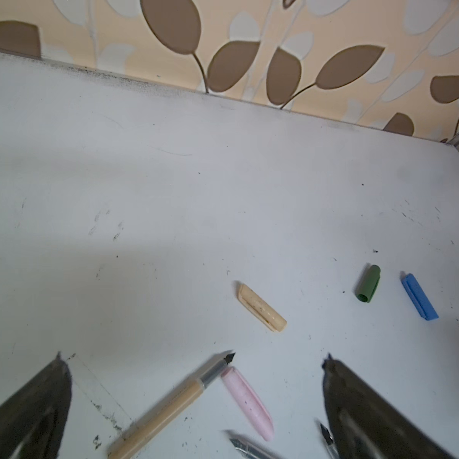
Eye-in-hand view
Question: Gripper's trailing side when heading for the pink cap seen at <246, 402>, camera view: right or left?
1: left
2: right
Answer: 1

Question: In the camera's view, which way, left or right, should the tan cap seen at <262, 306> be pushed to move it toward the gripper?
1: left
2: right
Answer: 1

